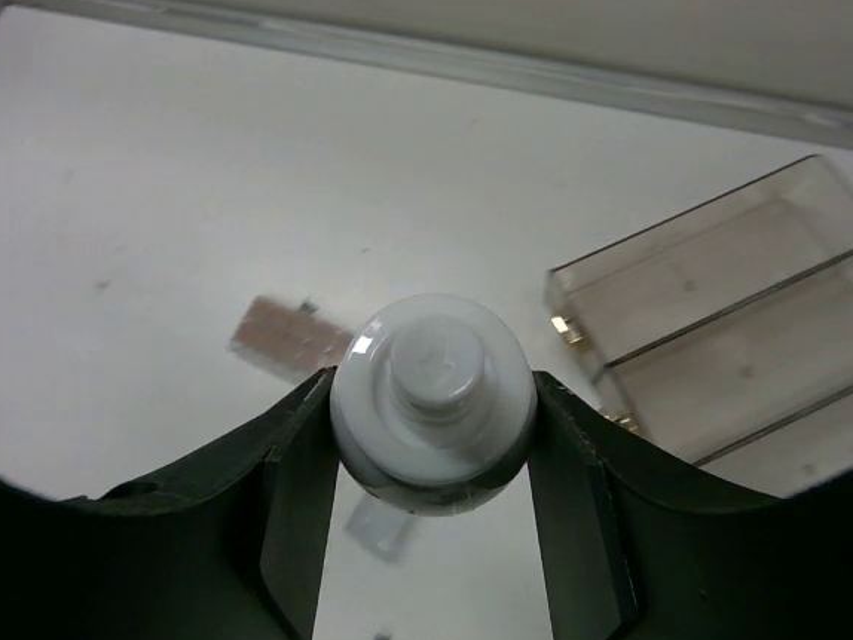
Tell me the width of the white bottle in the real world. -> 0.042 meters
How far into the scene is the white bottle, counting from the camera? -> 0.102 meters
